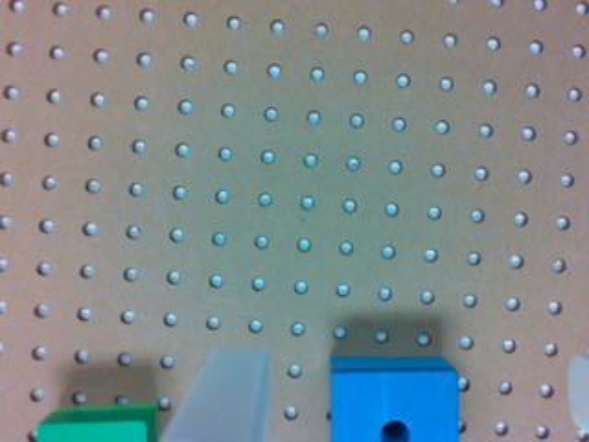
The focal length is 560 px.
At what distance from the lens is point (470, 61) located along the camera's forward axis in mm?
329

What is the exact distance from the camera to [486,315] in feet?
1.096

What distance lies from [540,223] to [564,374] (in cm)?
9.0

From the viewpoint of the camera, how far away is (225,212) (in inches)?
13.04

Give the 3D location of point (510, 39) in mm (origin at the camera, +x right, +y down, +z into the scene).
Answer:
(124, -104, 329)

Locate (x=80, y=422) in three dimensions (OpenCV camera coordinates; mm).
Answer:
(-116, 109, 306)

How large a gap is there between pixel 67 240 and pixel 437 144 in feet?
0.732

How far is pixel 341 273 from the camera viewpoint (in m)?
0.332

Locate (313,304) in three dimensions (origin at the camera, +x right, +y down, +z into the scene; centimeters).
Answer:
(1.1, 5.0, 33.3)

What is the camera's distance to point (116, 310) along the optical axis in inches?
13.11

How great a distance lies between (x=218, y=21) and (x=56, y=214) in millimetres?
147

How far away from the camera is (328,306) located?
33.3 centimetres

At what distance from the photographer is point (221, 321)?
333mm

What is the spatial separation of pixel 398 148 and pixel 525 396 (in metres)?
0.165

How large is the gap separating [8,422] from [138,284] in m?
0.113

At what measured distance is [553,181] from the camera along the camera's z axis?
1.088 ft

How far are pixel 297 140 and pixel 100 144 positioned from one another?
11.5 centimetres

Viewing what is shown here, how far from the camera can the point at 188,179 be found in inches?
13.03
